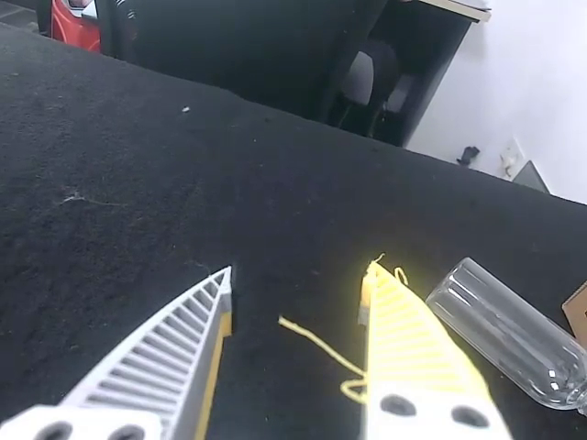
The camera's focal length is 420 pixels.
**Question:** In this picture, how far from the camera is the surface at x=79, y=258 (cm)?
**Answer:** Roughly 24.7 centimetres.

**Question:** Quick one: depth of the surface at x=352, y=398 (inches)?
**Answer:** 8.8 inches from the camera.

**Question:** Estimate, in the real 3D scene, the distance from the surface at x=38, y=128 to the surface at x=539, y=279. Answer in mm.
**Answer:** I get 418 millimetres.

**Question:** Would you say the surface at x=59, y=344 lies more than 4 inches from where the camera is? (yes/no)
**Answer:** Yes.

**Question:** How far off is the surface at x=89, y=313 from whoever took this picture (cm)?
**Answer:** The depth is 22.4 centimetres.

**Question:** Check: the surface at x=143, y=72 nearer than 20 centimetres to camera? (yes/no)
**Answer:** No.

